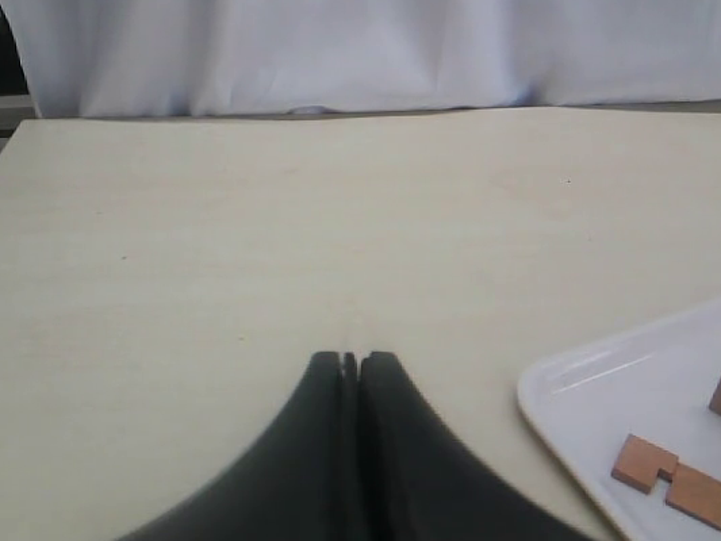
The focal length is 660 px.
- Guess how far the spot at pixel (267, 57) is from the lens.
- 63.0 centimetres
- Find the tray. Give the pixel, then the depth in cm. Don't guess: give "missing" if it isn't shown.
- (583, 379), 36.5 centimetres
